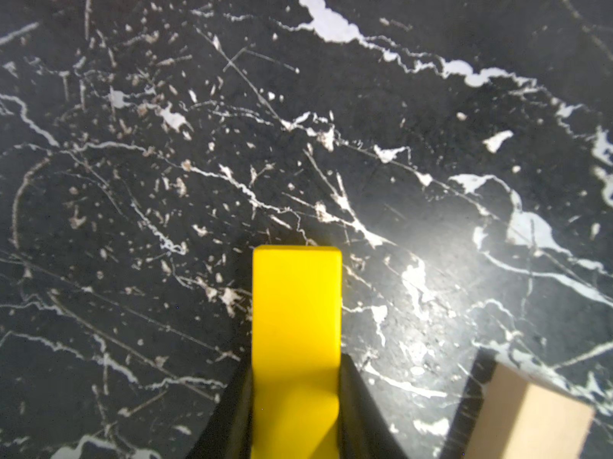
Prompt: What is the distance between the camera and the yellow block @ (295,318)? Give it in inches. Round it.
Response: Estimated at 3 inches.

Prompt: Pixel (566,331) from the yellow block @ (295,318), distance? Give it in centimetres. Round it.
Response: They're about 11 centimetres apart.

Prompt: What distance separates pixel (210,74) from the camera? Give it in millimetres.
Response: I'd say 94 millimetres.

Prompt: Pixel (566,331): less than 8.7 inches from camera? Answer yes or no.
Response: yes

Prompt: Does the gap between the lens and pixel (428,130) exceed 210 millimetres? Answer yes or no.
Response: no

